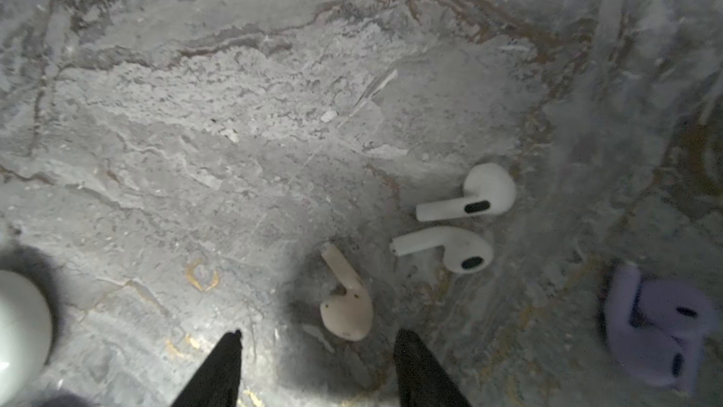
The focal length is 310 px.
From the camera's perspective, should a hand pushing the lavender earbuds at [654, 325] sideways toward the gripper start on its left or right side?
right

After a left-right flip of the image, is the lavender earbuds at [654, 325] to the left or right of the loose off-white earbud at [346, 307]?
left

